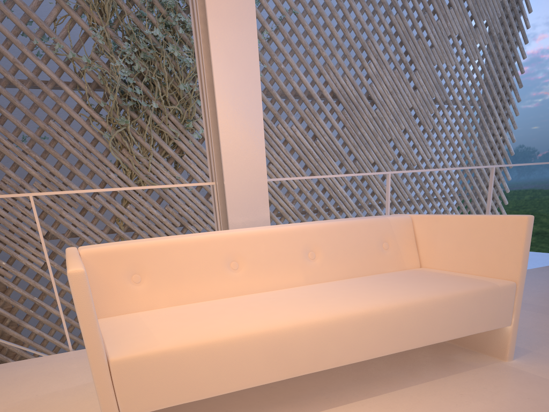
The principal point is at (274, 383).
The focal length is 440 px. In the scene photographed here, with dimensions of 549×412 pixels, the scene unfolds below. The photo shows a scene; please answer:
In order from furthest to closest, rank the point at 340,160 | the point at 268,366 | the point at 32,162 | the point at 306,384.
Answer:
the point at 340,160 → the point at 32,162 → the point at 306,384 → the point at 268,366

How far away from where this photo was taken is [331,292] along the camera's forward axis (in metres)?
1.01

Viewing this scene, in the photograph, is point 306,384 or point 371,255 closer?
point 306,384

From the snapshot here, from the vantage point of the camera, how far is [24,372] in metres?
1.31

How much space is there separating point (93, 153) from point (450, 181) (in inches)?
123

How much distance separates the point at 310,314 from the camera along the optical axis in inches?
34.4

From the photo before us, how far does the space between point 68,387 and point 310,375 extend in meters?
0.64

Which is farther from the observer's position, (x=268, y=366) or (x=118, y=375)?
(x=268, y=366)

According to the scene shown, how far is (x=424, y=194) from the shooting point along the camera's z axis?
3.98m

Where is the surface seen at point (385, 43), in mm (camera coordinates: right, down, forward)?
(824, -2514, 3266)

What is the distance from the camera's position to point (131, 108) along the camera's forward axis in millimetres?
2572

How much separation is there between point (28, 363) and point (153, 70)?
6.97ft

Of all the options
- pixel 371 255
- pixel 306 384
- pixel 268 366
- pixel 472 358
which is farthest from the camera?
pixel 371 255

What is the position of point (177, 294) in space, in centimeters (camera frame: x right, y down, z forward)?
(-23, -21, 106)

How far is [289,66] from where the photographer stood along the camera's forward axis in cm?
416

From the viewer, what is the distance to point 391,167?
3.63 meters

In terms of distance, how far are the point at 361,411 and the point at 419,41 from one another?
12.4ft

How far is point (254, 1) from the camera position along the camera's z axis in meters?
1.28

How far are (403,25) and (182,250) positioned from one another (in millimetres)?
3447

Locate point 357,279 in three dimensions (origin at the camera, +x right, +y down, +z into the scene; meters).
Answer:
(0.22, -0.27, 1.16)

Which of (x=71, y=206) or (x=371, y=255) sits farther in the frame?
(x=71, y=206)

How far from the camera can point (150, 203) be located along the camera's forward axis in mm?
2781

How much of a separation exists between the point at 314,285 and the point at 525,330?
699mm
